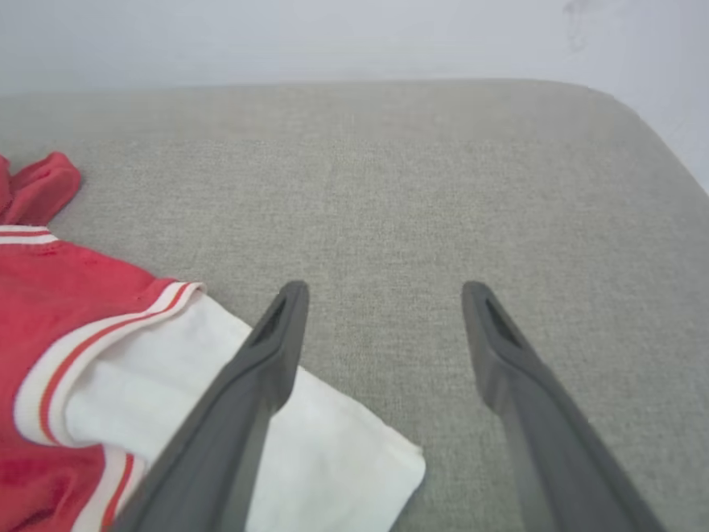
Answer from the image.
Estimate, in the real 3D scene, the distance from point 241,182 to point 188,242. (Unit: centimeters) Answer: 5.6 cm.
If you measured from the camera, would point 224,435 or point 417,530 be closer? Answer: Point 224,435.
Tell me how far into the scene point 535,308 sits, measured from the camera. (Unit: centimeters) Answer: 19.0 cm.
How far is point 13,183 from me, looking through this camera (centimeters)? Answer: 25.5 cm.
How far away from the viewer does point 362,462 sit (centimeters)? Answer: 14.3 cm.
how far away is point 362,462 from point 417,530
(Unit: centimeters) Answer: 3.0 cm.
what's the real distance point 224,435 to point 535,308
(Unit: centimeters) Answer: 16.6 cm.
